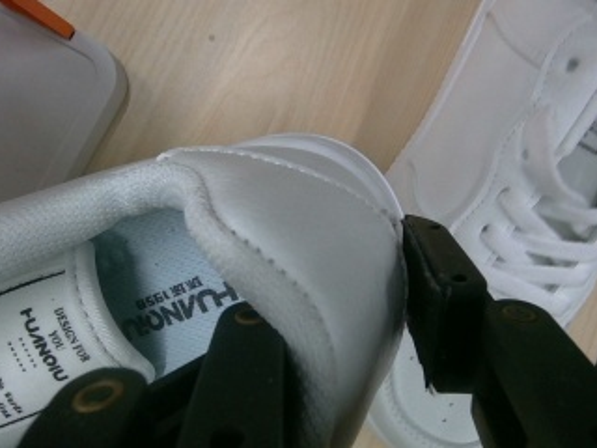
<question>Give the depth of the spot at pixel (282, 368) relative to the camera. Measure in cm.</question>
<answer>I'd estimate 6.1 cm.</answer>
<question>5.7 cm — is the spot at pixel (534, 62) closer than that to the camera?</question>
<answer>no</answer>
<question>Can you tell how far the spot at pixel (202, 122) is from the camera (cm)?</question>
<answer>It's 22.5 cm away.</answer>
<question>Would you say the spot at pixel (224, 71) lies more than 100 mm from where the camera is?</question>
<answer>yes</answer>
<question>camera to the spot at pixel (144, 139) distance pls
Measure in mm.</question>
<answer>About 224 mm from the camera.</answer>
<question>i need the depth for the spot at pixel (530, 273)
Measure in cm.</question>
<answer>The camera is 15.1 cm from the spot at pixel (530, 273).</answer>
